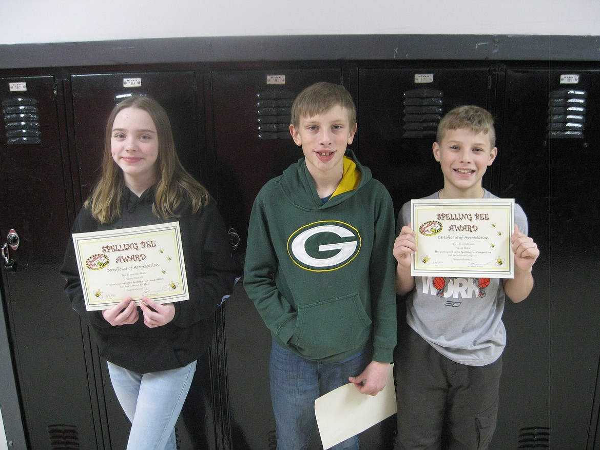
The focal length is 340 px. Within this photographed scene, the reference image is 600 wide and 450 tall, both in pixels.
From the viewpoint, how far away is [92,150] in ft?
5.38

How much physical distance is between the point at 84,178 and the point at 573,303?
8.43 ft

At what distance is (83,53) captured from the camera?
1.55 meters

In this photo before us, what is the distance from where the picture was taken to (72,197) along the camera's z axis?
1.68 m

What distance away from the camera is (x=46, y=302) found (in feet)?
5.75

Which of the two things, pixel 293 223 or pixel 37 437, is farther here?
pixel 37 437

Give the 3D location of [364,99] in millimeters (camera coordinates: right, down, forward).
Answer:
(305, -595, 1597)

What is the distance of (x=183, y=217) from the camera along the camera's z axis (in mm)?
1396

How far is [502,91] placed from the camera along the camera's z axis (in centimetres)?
160

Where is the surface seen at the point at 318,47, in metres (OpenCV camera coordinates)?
(0.08, -0.81, 1.53)

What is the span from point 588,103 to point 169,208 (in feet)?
6.58

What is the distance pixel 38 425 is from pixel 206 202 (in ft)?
5.45

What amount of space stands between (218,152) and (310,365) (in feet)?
3.46

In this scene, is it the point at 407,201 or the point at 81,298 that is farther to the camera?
the point at 407,201

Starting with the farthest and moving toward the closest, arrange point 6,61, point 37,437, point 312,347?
point 37,437 → point 6,61 → point 312,347

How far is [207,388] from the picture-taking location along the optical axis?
5.85 ft

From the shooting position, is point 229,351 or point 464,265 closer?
point 464,265

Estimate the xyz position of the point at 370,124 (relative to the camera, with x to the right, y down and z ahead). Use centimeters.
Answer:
(34, -48, 162)

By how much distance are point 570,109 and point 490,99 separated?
1.27 ft

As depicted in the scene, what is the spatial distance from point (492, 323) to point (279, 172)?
1.13 metres

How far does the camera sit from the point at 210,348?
175 cm

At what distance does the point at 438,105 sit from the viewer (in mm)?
1604

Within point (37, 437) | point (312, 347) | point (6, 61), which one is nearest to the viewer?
point (312, 347)
